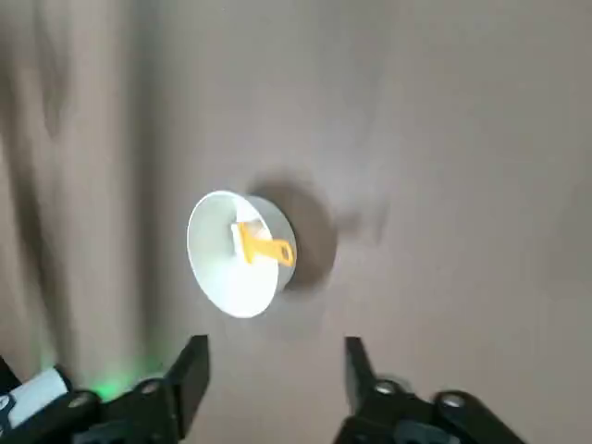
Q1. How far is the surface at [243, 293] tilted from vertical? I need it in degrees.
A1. 40

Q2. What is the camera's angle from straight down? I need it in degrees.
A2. 38

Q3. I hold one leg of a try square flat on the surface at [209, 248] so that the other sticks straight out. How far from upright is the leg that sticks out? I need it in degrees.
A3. 63

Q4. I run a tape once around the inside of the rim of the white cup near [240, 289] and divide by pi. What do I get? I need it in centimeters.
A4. 11

